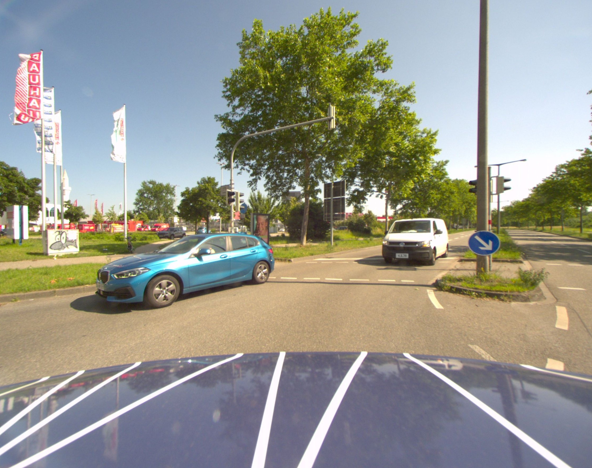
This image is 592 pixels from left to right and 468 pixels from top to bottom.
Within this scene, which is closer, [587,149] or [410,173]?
[410,173]

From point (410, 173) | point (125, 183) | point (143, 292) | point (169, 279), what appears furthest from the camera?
point (410, 173)

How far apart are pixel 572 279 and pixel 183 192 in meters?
27.8

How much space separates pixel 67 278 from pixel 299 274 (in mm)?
6974

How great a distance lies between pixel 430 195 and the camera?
37.3 metres

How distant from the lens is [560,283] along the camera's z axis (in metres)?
7.41

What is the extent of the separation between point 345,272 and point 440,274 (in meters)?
3.16

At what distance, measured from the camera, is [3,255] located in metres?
10.6

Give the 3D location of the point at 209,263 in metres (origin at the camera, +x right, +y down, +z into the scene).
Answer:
(-1.98, 0.66, 5.37)

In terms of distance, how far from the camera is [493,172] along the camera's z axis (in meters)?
8.29

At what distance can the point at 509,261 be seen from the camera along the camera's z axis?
10.3 metres

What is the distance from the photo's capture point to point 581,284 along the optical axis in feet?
24.0

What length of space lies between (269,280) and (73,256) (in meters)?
11.3

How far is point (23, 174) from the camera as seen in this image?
26.7 m

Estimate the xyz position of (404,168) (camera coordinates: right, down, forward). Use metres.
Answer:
(9.92, -6.04, 22.70)

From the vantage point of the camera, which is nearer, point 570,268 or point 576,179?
point 570,268

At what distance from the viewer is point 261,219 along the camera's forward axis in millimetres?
14652

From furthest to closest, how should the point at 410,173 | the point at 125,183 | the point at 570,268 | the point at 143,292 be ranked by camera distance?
the point at 410,173
the point at 125,183
the point at 570,268
the point at 143,292

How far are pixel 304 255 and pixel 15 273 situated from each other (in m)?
10.8

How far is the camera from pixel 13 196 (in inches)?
926

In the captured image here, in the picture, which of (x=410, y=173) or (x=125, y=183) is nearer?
(x=125, y=183)

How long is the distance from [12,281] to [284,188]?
1508 cm

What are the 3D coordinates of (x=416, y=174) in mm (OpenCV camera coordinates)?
(11714, -5822, 24300)
